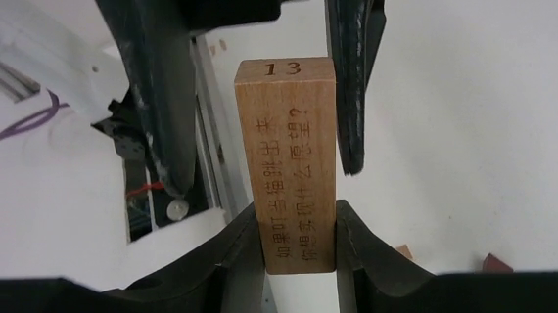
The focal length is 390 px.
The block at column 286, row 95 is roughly 0.9 inches across.
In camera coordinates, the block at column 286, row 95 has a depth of 3.7 inches.
